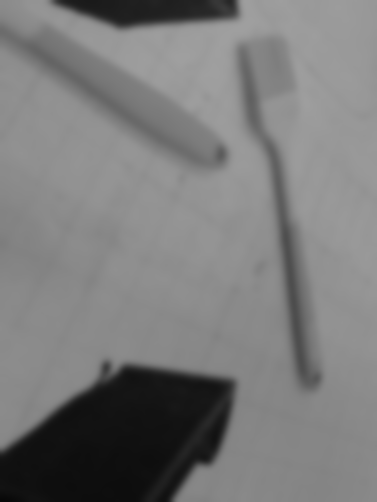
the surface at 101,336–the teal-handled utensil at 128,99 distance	9.6 cm
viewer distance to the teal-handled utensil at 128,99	20.8 cm
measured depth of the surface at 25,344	20.6 cm
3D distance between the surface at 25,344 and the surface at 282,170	14.6 cm
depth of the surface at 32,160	19.1 cm
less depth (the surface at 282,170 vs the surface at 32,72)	the surface at 32,72
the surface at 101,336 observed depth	22.7 cm
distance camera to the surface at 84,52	19.3 cm
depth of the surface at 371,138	33.1 cm
